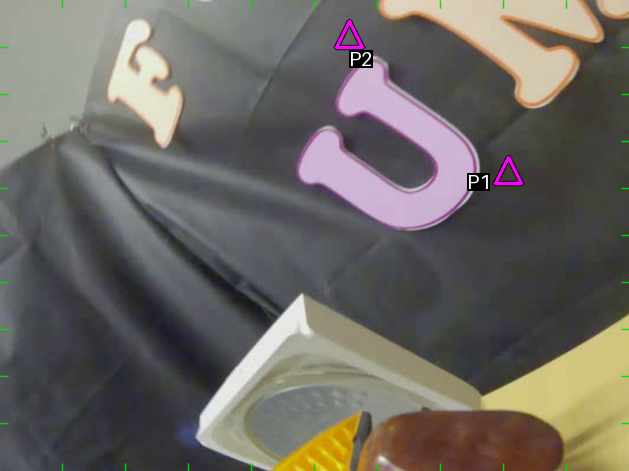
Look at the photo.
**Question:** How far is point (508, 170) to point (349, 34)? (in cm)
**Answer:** 34.9 cm

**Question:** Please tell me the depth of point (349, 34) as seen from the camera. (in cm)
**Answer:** 51.5 cm

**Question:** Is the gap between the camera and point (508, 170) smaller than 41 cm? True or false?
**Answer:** false

